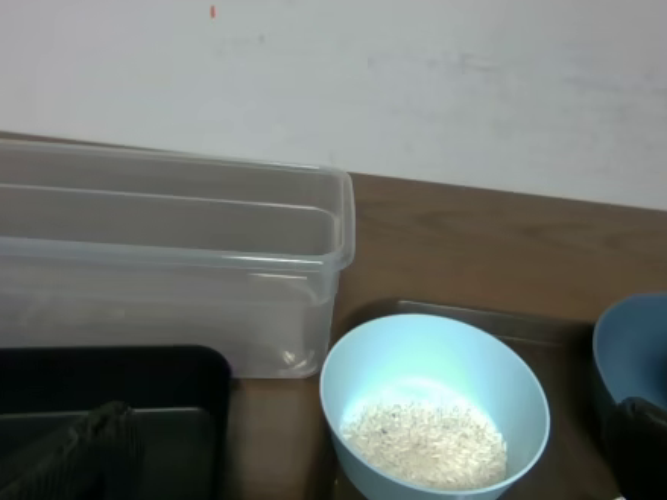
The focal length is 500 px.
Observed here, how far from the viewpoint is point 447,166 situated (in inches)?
23.40

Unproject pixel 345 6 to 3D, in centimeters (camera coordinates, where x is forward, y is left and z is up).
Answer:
(51.9, -1.3, 25.6)

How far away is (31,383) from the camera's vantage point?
27.5 cm

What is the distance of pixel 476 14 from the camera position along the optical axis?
50.6 centimetres

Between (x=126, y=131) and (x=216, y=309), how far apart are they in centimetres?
42.3

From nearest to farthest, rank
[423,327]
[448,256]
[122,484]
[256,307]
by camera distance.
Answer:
[122,484]
[256,307]
[423,327]
[448,256]

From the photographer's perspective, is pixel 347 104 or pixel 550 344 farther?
pixel 347 104

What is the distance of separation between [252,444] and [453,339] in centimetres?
13.2

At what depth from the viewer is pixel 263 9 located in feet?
1.737

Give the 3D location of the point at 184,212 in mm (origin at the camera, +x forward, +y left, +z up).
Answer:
(380, 111, 28)

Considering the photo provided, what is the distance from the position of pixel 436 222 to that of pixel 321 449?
30.2 cm

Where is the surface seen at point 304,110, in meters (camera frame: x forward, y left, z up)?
(0.580, 0.033, 0.163)

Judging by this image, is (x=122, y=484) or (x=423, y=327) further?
(x=423, y=327)

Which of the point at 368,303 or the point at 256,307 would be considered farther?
the point at 368,303

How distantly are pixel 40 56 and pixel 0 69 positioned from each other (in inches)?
2.07

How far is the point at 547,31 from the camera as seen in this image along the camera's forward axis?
505 mm

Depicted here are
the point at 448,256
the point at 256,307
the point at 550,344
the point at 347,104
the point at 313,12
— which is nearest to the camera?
the point at 256,307

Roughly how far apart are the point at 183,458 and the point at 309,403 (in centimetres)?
7.7

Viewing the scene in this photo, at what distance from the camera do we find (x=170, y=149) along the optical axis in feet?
2.048

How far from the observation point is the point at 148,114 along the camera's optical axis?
1.983 feet

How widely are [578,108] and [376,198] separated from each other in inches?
9.93

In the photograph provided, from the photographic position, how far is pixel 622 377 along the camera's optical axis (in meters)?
0.317

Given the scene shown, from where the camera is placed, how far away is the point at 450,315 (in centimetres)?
37.8
